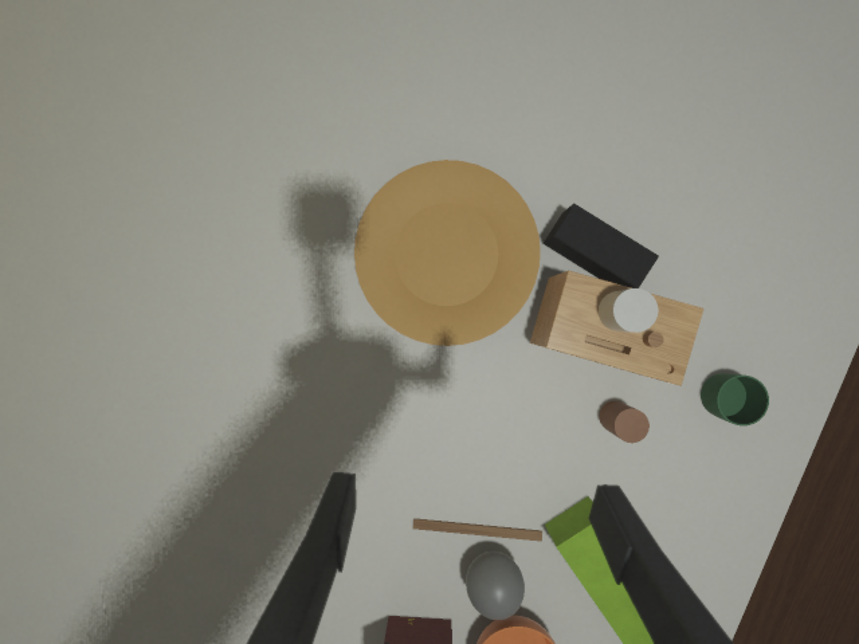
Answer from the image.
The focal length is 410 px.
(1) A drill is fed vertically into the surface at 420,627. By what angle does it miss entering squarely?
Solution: about 90°
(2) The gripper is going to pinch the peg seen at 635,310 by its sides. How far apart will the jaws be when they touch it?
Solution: about 3.5 centimeters
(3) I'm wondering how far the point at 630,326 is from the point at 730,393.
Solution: about 18.7 centimeters
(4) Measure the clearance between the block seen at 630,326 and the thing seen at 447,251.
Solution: about 1.5 centimeters
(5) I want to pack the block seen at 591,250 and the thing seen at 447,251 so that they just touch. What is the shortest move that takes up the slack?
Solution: about 0.6 centimeters
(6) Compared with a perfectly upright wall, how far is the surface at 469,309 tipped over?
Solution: about 69°
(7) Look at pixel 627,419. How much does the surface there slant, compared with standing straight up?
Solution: about 89°
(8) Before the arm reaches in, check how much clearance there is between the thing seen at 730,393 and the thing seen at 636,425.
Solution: about 7.1 centimeters
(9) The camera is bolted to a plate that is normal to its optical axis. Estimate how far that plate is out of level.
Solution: about 2°
